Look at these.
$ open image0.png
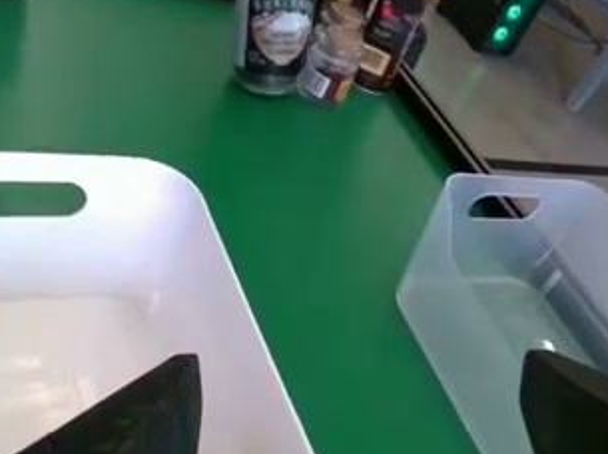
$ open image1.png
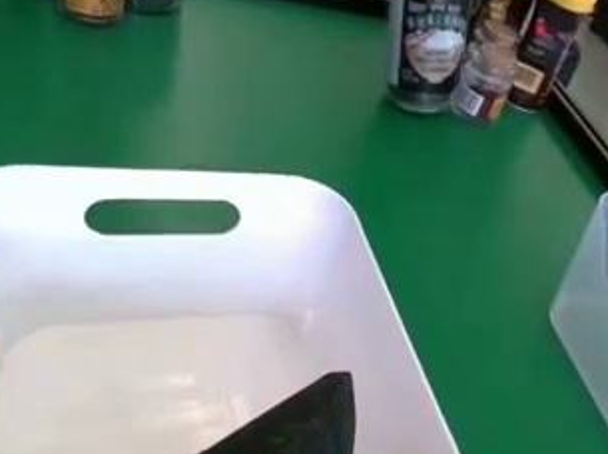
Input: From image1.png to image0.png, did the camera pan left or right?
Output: right
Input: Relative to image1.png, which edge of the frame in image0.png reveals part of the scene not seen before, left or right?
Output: right
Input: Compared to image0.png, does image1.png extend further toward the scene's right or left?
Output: left
